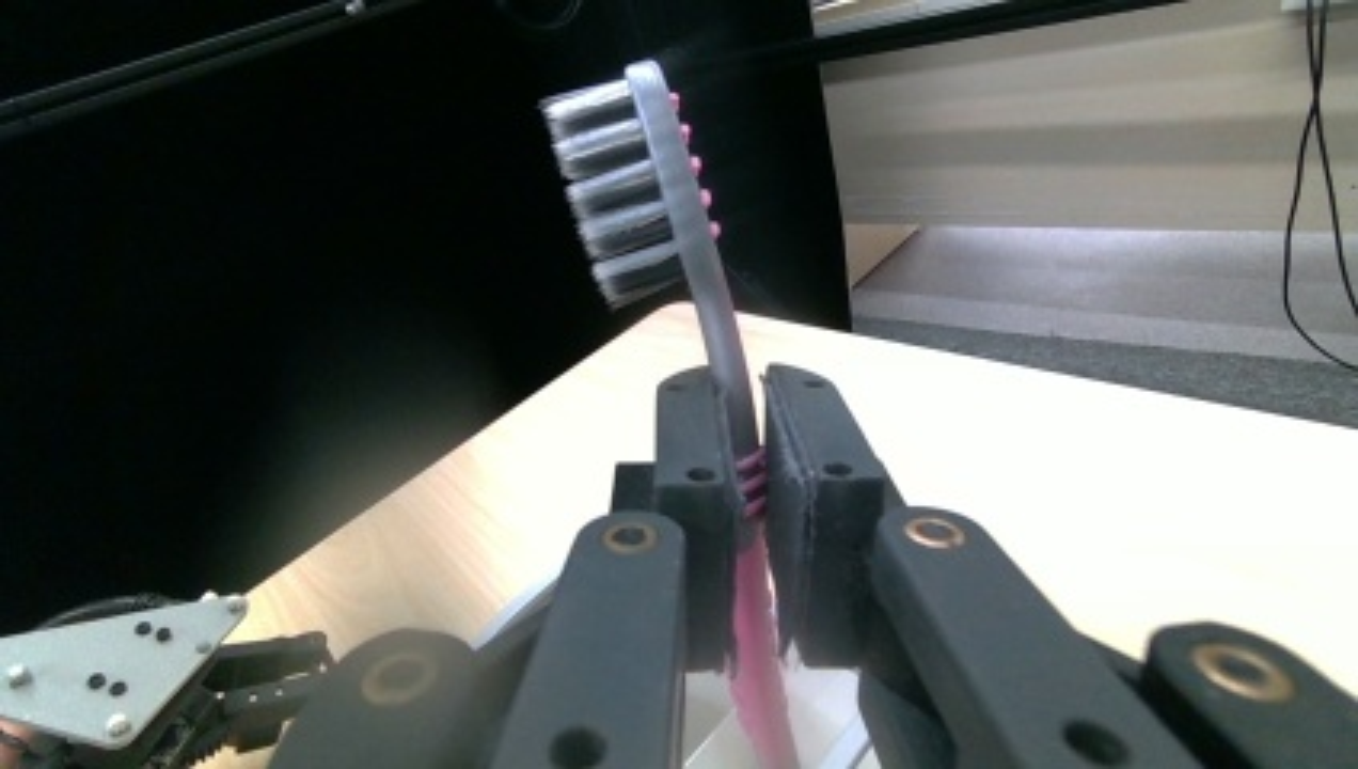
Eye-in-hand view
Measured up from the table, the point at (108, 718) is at 12.2 cm.
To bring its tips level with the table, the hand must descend 20.0 cm.
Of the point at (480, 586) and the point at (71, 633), the point at (480, 586) is lower.
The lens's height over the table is 26.4 cm.
